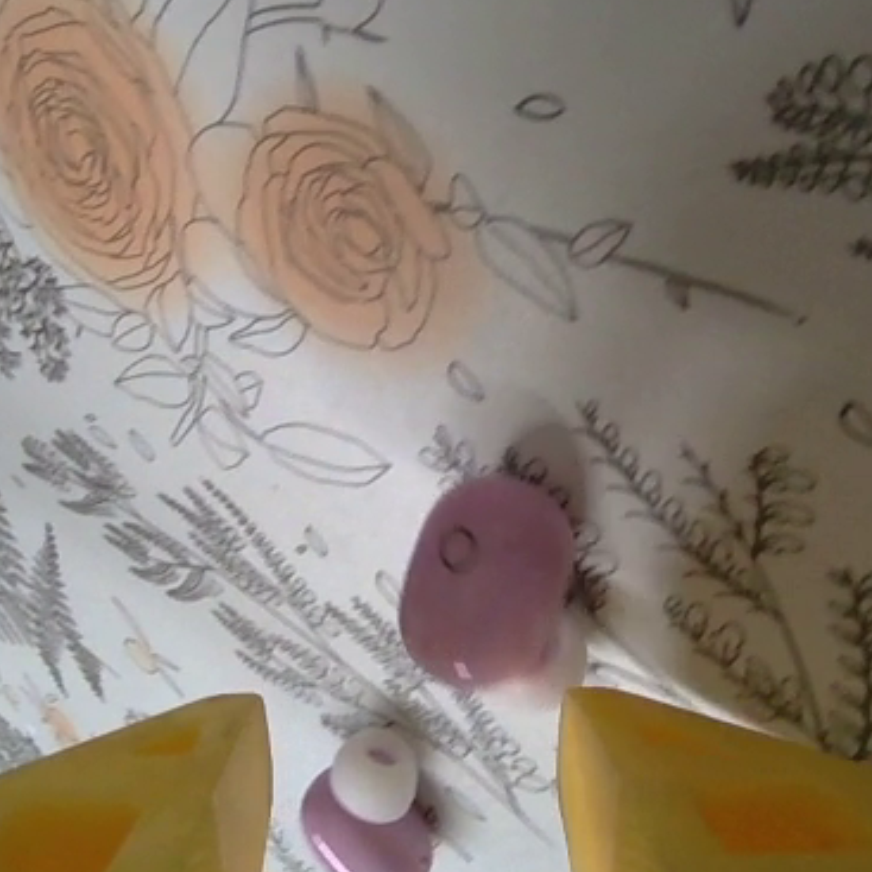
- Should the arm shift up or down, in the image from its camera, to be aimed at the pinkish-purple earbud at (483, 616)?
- Up
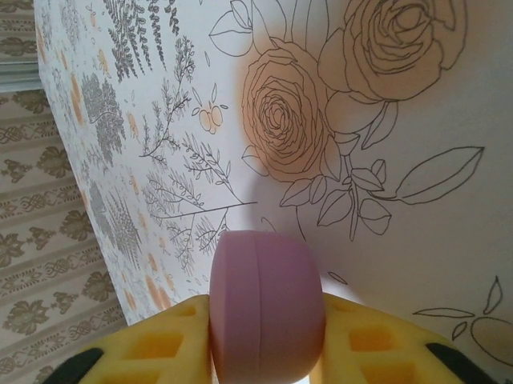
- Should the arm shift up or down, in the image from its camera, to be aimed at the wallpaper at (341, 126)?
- Up
